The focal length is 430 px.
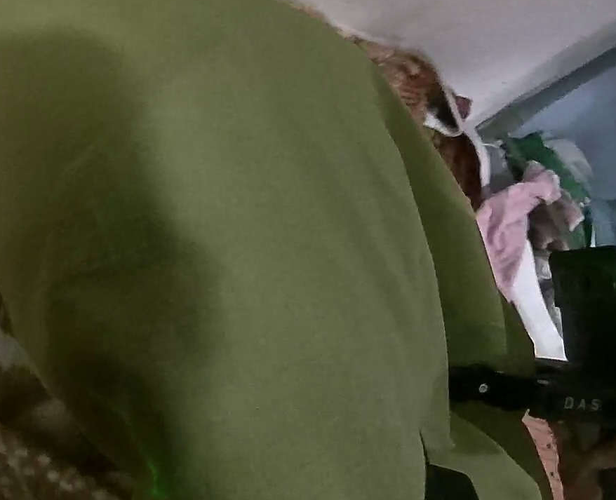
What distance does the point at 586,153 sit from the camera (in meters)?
1.352

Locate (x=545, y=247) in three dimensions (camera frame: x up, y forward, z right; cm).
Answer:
(2.7, 93.4, 57.3)

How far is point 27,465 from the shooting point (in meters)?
0.154

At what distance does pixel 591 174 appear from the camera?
1199 millimetres

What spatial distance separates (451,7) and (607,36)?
0.502 metres

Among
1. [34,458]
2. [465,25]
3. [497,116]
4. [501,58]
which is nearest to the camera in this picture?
[34,458]

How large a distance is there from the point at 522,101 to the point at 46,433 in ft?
3.879

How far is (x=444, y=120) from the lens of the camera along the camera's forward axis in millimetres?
820

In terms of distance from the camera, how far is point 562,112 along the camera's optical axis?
104.3 cm

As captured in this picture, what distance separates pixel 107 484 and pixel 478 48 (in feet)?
3.046

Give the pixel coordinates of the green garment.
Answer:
(219, 265)

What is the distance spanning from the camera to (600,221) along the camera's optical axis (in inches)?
42.53

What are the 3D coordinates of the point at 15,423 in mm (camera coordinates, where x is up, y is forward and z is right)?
(-75, 162, -147)

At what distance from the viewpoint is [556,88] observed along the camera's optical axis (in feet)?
3.089

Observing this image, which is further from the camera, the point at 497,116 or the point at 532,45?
the point at 497,116

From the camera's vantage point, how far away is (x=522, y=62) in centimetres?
85.0

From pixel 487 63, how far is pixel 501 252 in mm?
428

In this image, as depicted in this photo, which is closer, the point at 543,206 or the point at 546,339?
the point at 546,339
